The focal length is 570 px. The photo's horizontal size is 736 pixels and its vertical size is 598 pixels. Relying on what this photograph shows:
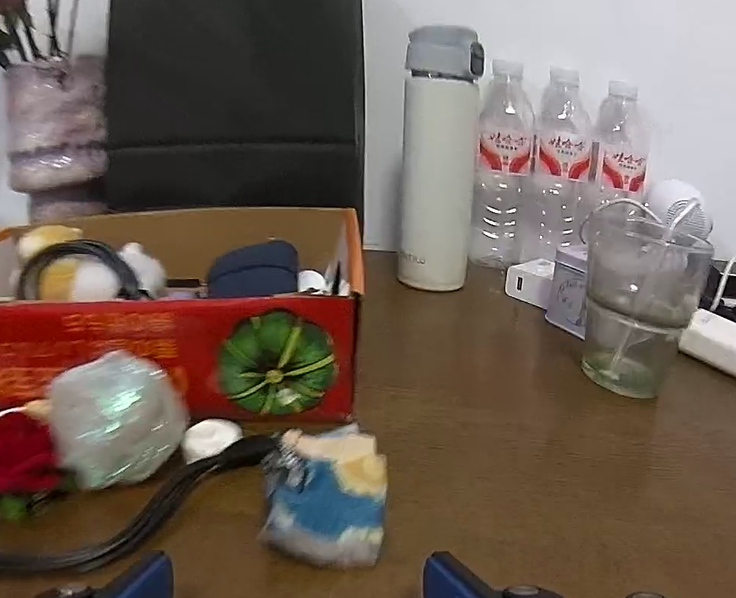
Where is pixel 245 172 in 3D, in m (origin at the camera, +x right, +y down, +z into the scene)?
(-0.113, -0.124, 0.527)

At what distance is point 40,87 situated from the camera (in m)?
0.494

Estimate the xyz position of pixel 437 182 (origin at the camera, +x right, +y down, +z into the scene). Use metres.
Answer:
(0.060, -0.102, 0.480)

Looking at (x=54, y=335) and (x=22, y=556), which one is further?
(x=54, y=335)

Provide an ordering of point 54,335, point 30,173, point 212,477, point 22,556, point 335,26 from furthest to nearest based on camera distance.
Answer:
point 30,173 > point 335,26 > point 54,335 > point 212,477 > point 22,556

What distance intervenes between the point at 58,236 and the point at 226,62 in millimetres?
225

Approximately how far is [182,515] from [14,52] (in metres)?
0.562

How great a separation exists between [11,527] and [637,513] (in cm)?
29.0

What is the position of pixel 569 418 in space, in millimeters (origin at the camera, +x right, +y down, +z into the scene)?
(120, 65, 314)

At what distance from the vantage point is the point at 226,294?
369mm

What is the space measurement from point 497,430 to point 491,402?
31 mm

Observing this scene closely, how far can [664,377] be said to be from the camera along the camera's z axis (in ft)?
1.134

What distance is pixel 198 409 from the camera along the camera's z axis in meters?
0.283

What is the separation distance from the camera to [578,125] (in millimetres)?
561

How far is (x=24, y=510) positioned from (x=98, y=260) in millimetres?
240

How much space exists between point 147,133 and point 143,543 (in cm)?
44.1

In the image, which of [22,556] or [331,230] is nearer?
[22,556]

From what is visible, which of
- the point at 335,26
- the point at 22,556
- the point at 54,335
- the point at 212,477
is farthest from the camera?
the point at 335,26

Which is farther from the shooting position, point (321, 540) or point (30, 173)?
point (30, 173)

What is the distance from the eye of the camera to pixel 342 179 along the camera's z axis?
51.7 centimetres

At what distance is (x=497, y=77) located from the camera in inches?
21.81

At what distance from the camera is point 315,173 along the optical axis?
0.519 m

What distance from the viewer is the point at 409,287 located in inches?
20.27
